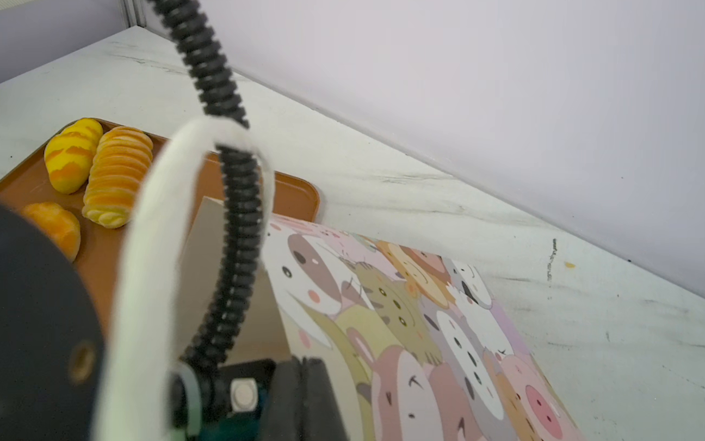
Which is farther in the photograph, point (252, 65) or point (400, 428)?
point (252, 65)

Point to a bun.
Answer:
[55,224]

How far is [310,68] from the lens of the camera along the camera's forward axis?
591mm

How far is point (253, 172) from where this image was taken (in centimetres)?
8.1

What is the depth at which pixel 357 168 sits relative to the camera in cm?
54.0

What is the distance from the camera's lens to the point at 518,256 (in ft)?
1.641

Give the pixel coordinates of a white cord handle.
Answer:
(148, 277)

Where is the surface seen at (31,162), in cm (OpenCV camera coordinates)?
(-42.0, -6.8, 41.4)

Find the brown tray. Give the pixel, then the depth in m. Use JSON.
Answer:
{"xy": [289, 192], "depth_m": 0.480}

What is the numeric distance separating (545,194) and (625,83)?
0.164m

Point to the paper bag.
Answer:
(432, 335)

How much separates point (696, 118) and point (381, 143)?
1.197ft

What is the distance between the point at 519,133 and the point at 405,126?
0.156 metres

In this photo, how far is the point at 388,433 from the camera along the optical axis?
0.446 feet

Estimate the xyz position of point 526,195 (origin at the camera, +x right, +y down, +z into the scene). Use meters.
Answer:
(0.243, -0.038, 0.568)

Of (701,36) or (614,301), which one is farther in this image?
(614,301)

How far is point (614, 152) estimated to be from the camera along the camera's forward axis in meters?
0.482

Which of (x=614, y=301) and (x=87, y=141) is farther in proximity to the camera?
(x=614, y=301)

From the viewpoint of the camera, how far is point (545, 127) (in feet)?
1.626

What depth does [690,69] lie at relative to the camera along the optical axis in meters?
0.401

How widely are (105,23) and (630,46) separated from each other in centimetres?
85.5
